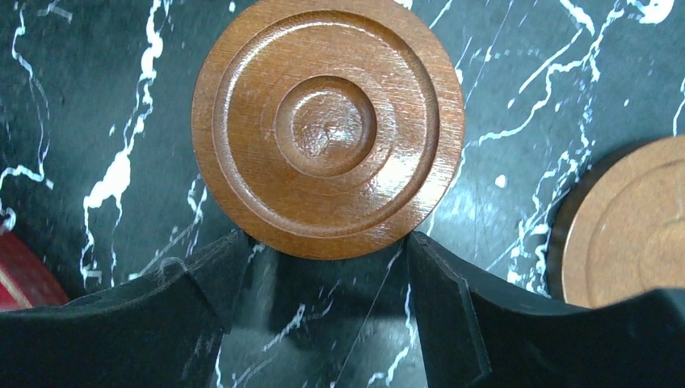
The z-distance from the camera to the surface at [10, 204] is 6.0 inches.
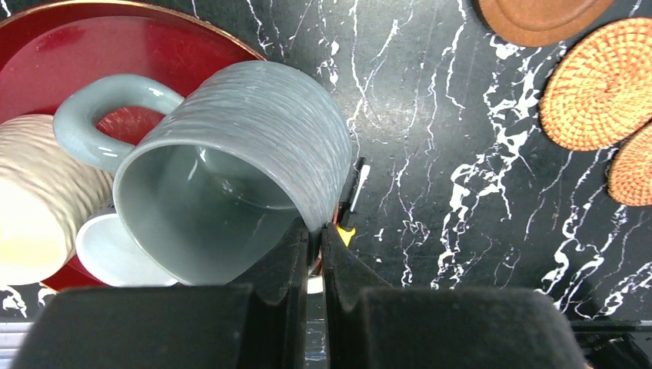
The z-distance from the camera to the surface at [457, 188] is 12.5 inches.
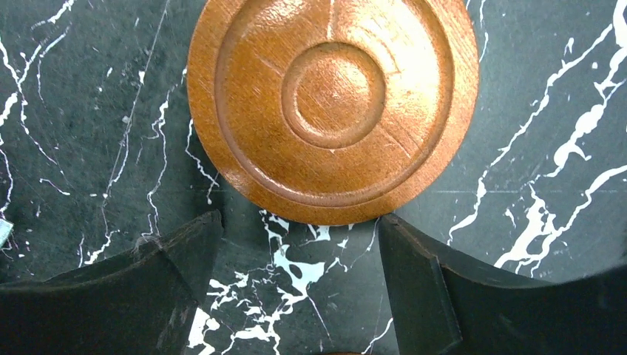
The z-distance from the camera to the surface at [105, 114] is 5.2 inches.
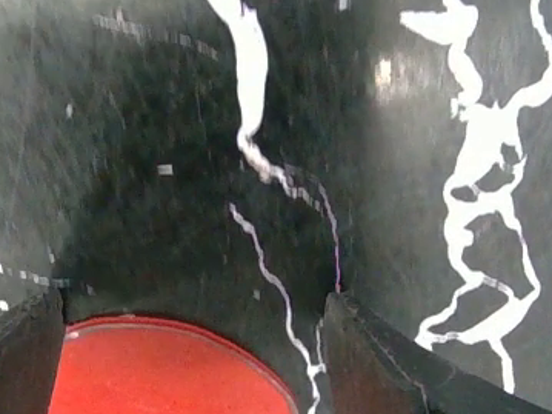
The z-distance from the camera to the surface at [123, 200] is 5.4 inches.
